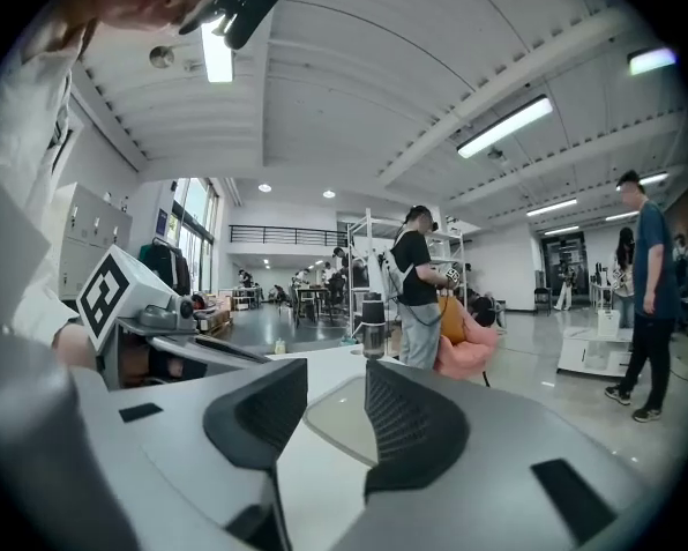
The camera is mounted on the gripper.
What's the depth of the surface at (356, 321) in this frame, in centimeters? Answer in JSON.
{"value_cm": 259.2}
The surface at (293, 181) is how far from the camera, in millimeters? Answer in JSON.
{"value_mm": 2428}
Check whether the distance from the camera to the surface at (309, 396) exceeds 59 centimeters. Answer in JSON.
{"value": false}
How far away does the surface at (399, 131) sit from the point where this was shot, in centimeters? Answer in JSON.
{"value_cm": 180.7}
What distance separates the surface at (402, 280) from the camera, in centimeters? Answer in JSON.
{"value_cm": 128.9}
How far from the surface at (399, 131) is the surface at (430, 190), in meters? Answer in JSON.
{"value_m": 1.783}
